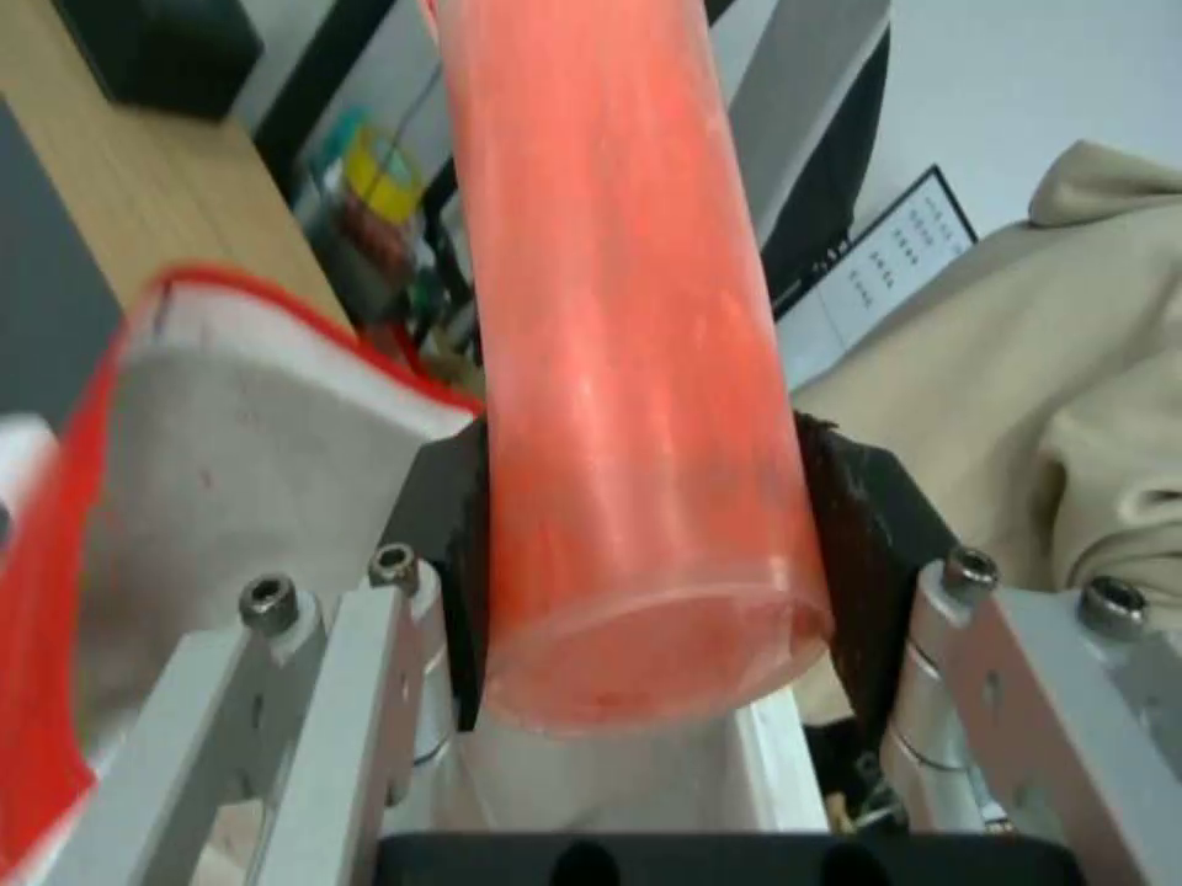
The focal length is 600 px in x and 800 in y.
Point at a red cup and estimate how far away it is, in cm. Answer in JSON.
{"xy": [628, 368], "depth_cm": 10.1}
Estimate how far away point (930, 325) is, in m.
0.679
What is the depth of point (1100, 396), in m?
0.564
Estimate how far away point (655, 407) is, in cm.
10.0
